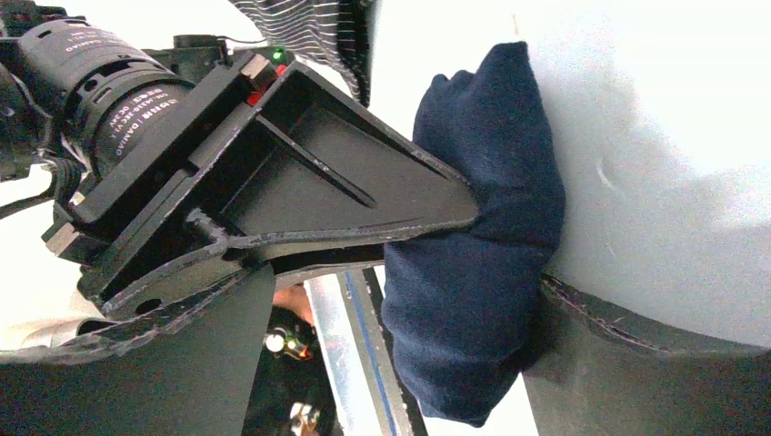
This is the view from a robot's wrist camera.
(1) My fingers vs the navy cloth at 461,283: how far apart, left to right, in cm?
Solution: 2 to the right
